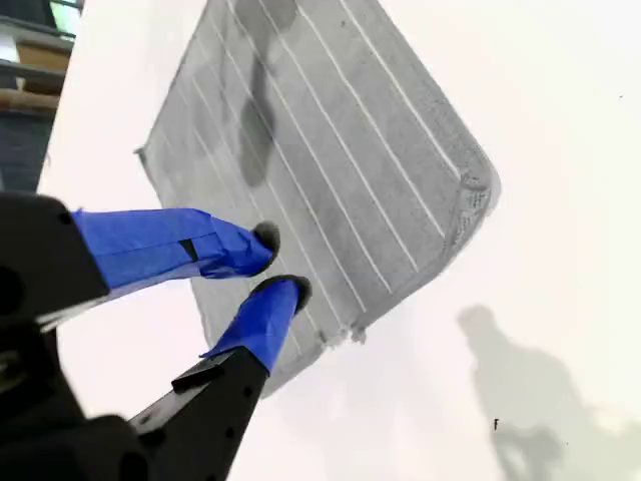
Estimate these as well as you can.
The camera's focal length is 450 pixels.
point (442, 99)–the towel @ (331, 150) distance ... 3 inches
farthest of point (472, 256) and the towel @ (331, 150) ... The towel @ (331, 150)
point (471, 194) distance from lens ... 9 inches
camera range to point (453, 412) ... 9 inches
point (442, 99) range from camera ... 9 inches
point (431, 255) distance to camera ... 9 inches
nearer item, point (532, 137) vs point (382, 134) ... Point (532, 137)
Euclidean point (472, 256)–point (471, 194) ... 1 inch
